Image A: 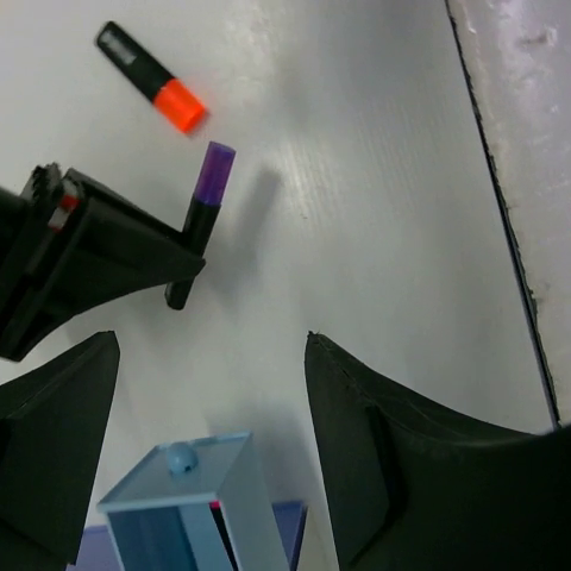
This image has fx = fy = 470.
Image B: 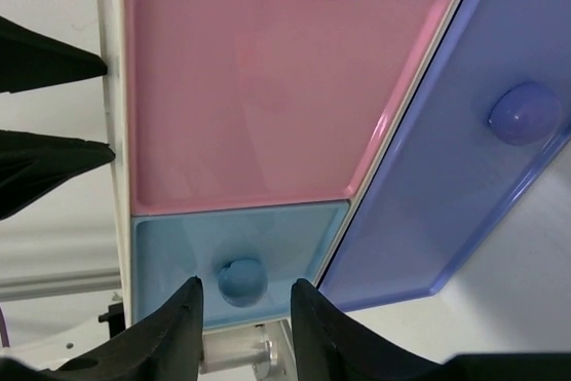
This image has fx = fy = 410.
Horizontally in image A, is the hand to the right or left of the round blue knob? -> right
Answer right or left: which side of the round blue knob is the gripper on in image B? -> left
